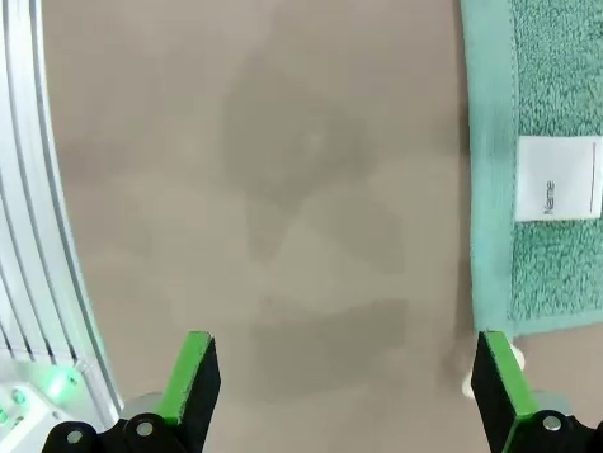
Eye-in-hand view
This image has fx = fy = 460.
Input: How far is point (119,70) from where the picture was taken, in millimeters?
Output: approximately 155 millimeters
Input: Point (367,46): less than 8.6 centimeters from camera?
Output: no
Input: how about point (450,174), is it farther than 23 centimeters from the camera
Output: no
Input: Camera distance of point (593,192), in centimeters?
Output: approximately 14.8 centimeters
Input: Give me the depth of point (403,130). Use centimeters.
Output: approximately 15.1 centimeters
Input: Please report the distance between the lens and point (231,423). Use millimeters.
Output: approximately 206 millimeters
